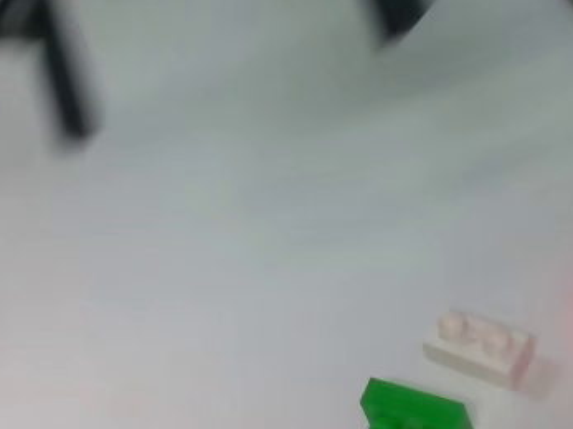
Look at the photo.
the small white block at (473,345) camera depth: 0.32 m.
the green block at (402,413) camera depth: 0.30 m.
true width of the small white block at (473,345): 0.02 m.
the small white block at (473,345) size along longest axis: 0.03 m.
